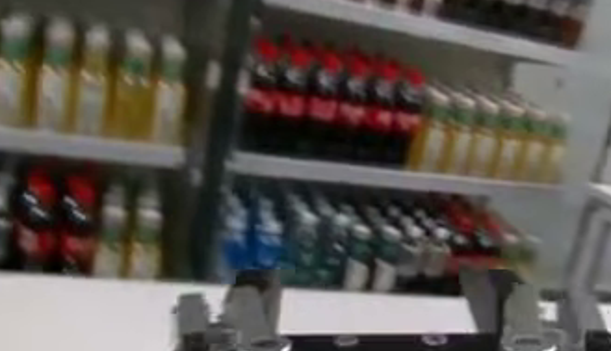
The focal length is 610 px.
Q1. Is it the spot at pixel [43, 125] or the spot at pixel [530, 158] that's farther from the camera?
A1. The spot at pixel [530, 158]

Q2. How far does the spot at pixel [129, 82] lie from the point of view of this shot? No need to be exact. Say it as you would aloud.
A2. One hundred twenty-three centimetres

Q3. Say how much deeper the spot at pixel [539, 93] sits than the spot at pixel [179, 156]. No need to be exact. Say it as you would aloud.
A3. Fifty-six centimetres

Q4. depth of the spot at pixel [552, 142]
No need to be exact. Say it as you would aloud.
A4. One hundred fifty-five centimetres

Q5. what's the real distance the spot at pixel [539, 93] to the spot at pixel [43, 125]
No need to be exact. Say it as you would aloud.
A5. One hundred thirty-eight centimetres

Q6. What's the camera's distance to the spot at pixel [164, 236]? No need to be exact. Say it as you would aloud.
A6. One hundred thirty-five centimetres

Q7. Can you estimate how far the spot at pixel [179, 156] is from the spot at pixel [530, 158]? No need to be exact. Say it as you would aloud.
A7. Eighty-eight centimetres

